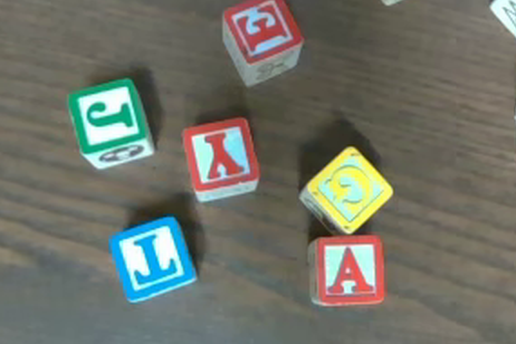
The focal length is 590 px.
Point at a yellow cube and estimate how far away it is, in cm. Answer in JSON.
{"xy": [344, 194], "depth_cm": 26.8}
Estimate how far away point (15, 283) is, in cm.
27.7
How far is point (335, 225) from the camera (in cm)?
27.1
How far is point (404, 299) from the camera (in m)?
0.29
